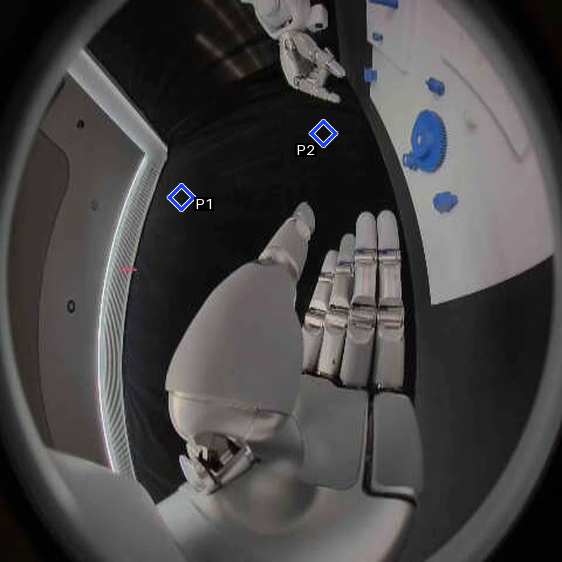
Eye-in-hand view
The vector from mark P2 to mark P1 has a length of 106 cm.
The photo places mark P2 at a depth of 82 cm.
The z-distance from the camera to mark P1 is 101 cm.
